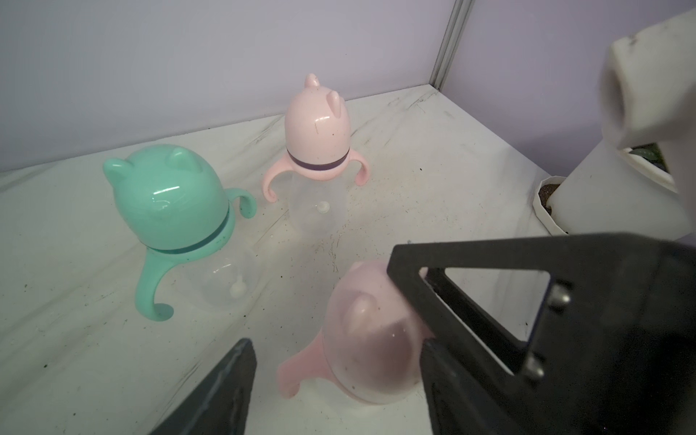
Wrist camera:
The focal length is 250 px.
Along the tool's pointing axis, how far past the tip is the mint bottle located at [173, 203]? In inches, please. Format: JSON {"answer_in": 3.3}
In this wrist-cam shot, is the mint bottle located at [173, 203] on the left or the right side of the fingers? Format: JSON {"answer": "left"}
